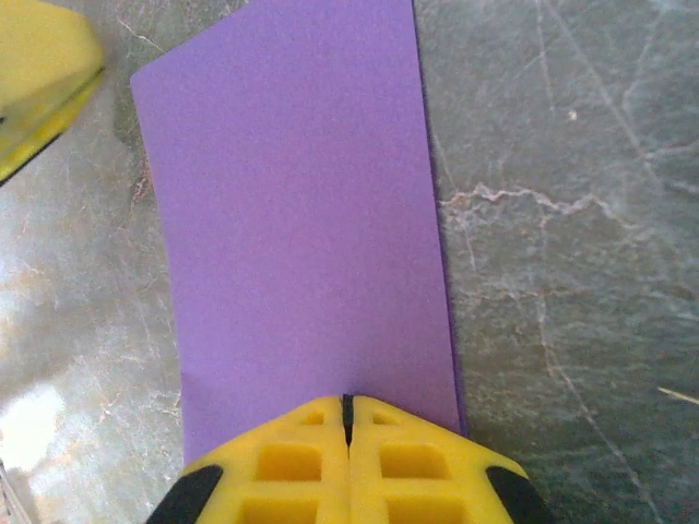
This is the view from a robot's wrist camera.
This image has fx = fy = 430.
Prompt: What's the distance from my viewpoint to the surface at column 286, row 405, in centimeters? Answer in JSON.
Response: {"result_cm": 10.6}

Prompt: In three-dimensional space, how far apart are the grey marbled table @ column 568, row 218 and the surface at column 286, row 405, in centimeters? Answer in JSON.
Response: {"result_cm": 7.8}

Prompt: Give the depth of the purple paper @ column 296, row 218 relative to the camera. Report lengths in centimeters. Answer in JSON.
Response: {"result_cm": 9.2}

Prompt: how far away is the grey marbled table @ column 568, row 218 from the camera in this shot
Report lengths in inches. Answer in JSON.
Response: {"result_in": 2.3}

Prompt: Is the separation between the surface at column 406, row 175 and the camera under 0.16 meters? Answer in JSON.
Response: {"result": true}

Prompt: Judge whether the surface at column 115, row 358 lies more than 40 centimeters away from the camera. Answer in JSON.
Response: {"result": false}

